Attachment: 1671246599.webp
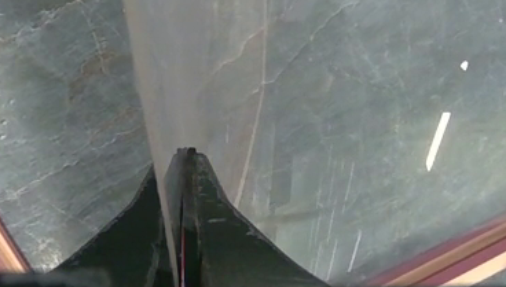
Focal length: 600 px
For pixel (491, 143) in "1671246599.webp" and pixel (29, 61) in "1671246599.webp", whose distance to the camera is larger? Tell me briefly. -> Pixel (491, 143) in "1671246599.webp" is more distant.
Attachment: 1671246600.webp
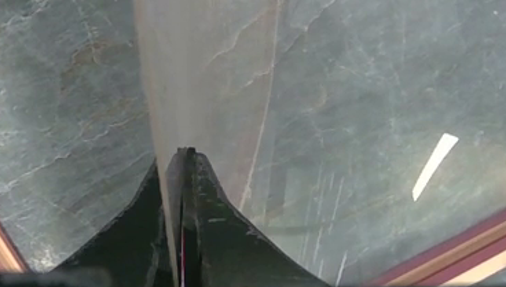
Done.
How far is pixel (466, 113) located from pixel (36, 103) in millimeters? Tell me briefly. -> It comes to 219 mm.
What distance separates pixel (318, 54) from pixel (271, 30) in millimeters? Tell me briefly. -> 27 mm
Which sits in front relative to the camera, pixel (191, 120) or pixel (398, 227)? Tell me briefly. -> Going with pixel (191, 120).
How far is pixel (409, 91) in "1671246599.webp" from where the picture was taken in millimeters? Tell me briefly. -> About 295 mm from the camera.
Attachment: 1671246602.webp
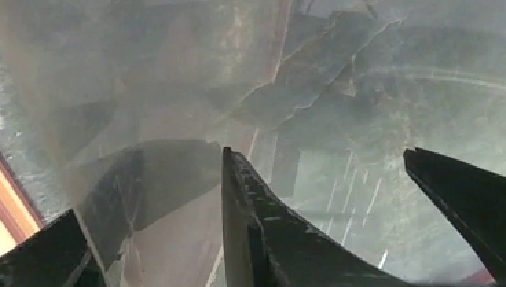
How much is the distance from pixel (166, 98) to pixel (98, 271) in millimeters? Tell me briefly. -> Roughly 131 mm.
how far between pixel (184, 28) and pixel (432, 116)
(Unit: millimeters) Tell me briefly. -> I'd say 126 mm.
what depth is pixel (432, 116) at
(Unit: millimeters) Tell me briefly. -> Approximately 265 mm.
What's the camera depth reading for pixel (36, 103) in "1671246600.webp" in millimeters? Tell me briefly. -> Depth: 218 mm.
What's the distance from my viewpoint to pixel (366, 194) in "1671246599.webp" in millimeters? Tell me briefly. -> Roughly 322 mm.
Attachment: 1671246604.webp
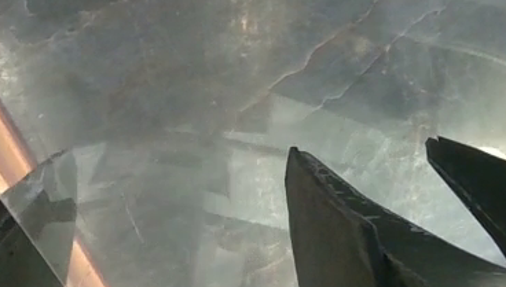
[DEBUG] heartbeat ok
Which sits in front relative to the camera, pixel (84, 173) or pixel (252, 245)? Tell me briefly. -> Pretty sure it's pixel (84, 173).
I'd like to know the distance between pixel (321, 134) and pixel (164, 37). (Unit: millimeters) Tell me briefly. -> About 78 mm, straight-line.
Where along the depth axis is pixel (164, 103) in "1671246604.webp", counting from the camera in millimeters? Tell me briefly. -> I'd estimate 198 mm.
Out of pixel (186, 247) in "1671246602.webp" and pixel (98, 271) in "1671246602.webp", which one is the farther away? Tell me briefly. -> Looks like pixel (186, 247) in "1671246602.webp".
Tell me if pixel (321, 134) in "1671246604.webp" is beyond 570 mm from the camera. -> nope
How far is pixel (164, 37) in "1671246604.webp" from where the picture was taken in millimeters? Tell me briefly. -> Roughly 184 mm from the viewpoint.
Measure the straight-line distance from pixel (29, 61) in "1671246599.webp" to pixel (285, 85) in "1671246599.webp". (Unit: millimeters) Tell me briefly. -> Best guess: 109 mm.
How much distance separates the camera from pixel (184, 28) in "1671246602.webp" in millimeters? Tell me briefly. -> Depth: 192 mm.
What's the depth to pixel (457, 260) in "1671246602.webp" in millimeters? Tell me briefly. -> It's roughly 336 mm from the lens.
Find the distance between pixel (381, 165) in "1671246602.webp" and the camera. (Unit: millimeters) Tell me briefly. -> It's about 270 mm away.
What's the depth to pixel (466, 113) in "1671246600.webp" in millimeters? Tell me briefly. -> Maybe 323 mm.
